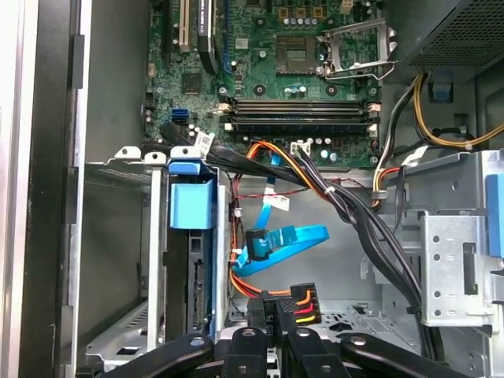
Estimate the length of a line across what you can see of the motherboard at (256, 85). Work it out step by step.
Actual size ≈ 24.3 cm
Edge pixels: (146, 85), (378, 85)
Size in pixels = 378 − 146 = 232 px
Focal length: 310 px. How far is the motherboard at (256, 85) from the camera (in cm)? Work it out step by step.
Depth = focal length × actual size ÷ size in pixels = 310 × 24.3 ÷ 232 = 32.5 cm
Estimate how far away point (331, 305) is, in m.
0.326
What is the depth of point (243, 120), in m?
0.311
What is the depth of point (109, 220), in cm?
25.8
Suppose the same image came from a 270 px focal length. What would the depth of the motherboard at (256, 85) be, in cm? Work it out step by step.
Depth = focal length × actual size ÷ size in pixels = 270 × 24.3 ÷ 232 = 28.3 cm
